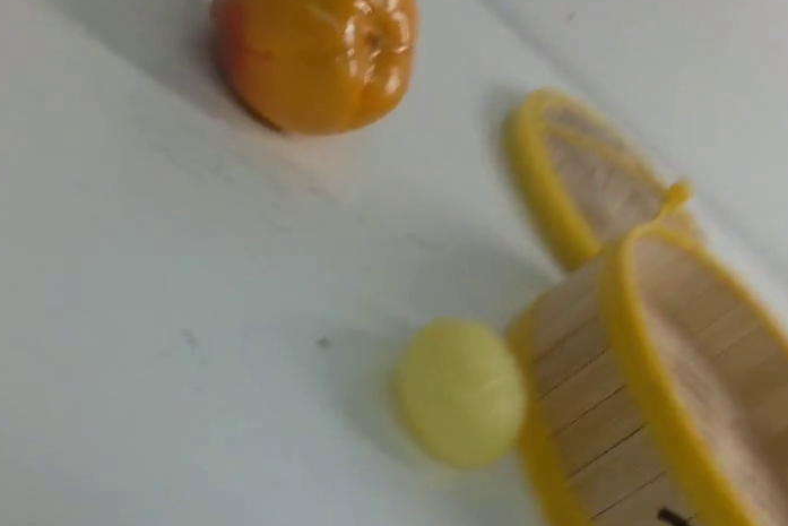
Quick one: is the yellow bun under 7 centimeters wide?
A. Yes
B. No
A
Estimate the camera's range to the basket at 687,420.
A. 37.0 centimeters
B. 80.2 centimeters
A
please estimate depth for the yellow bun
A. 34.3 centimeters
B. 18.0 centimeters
A
